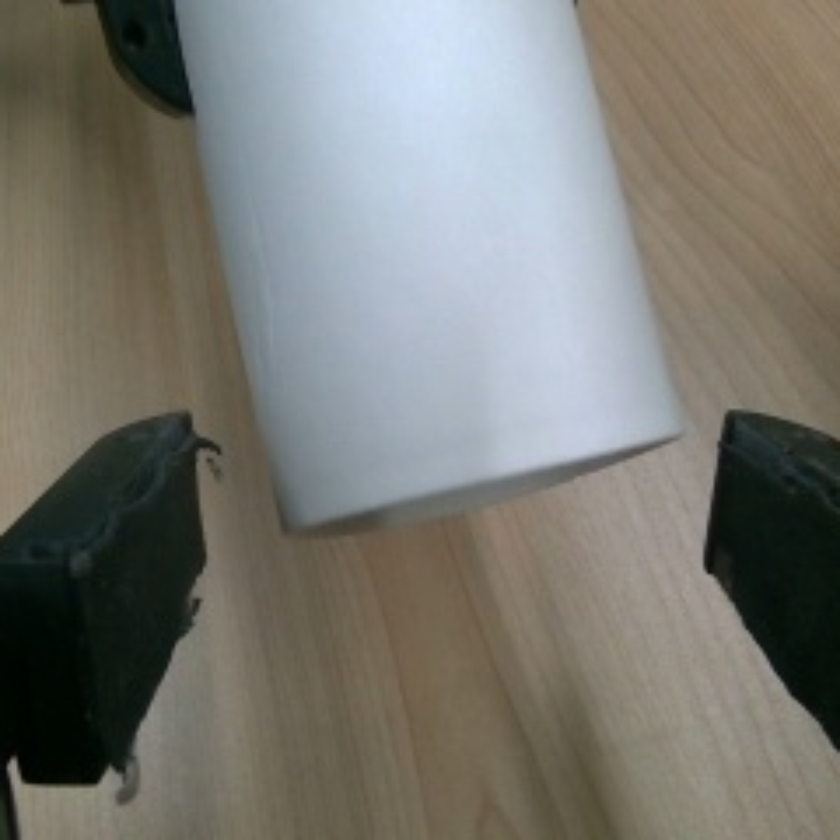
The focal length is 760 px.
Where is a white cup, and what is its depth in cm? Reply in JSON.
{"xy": [435, 271], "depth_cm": 8.5}
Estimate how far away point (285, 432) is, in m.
0.092
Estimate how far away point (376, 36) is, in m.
0.087
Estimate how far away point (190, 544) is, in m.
0.090
